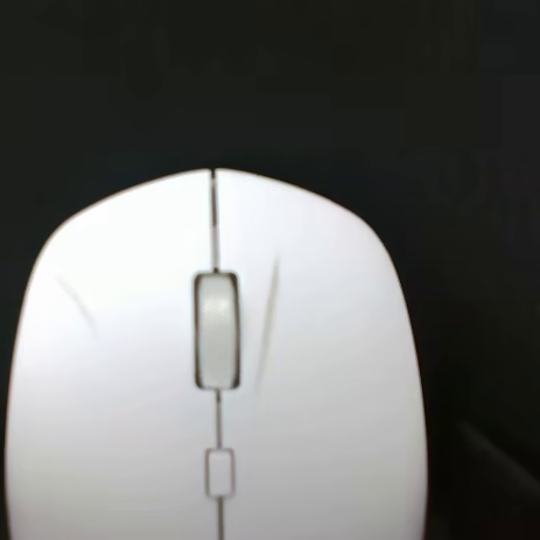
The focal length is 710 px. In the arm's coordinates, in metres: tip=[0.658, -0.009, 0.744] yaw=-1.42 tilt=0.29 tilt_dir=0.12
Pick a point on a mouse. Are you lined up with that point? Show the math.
Mouse: at (217, 386)
Going straight down, the gripper lands at: (199, 457)
Error right in the picture ≈ 0.002 m
Error up in the picture ≈ 0.017 m
Picture right, in the arm's axes = (cos(yaw), sin(yaw)) = (cos(-1.42), sin(-1.42)) = (0.150, -0.989)
Picture up, in the arm's axes = (-sin(yaw), cos(yaw)) = (0.989, 0.150)
Move = error right × picture right + error up × picture up = 0.002 × (0.150, -0.989) + 0.017 × (0.989, 0.150) = (0.017, 0.001) m
New position = tip + move = (0.658, -0.009) + (0.017, 0.001) = (0.675, -0.008) m
Length of the move = √(0.017² + 0.001²) = 0.017 m
Lined up (within 0.02 m)? 0.017 < 0.02, so yes
